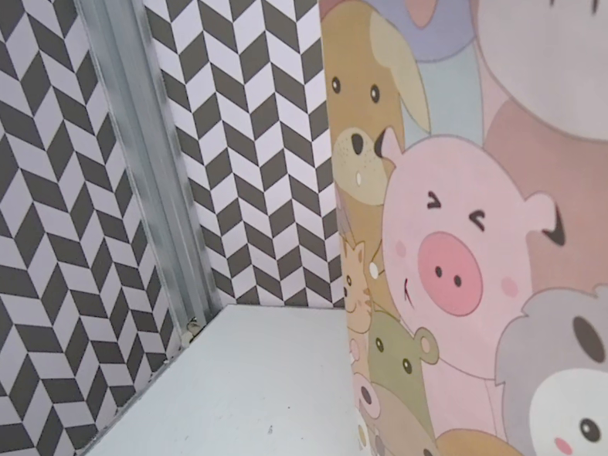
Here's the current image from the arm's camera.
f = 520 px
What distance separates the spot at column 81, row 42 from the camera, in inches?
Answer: 18.6 inches.
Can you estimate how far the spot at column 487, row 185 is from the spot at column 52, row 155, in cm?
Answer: 38.8 centimeters.
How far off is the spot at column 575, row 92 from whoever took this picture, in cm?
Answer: 8.7 centimeters.
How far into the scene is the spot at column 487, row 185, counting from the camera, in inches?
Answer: 4.4 inches.
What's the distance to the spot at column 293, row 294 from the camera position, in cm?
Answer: 52.4 centimeters.
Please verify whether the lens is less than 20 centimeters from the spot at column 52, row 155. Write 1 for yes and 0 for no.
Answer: 0
